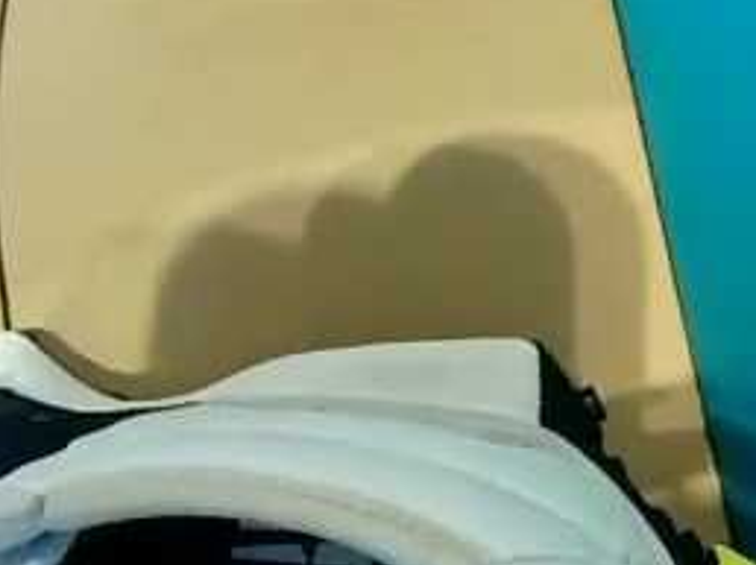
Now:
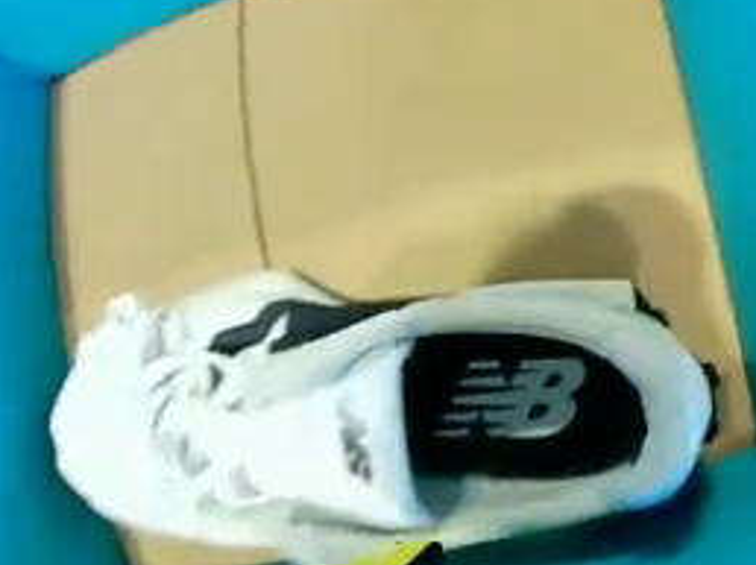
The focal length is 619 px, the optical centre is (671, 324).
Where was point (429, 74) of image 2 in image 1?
[223, 11]
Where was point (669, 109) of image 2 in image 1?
[593, 57]
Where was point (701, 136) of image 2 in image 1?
[646, 98]
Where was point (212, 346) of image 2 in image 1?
out of view
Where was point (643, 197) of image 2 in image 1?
[548, 199]
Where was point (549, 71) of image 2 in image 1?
out of view
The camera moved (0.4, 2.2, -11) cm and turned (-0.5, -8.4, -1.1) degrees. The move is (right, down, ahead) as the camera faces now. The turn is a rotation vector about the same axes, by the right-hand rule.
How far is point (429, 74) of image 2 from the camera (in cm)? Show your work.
Same point in image 1: (223, 11)
Lens distortion: too large to triangulate
Depth by eye ≈ 25.0 cm
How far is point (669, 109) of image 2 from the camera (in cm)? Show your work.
Same point in image 1: (593, 57)
Lens distortion: too large to triangulate
Depth by eye ≈ 27.6 cm
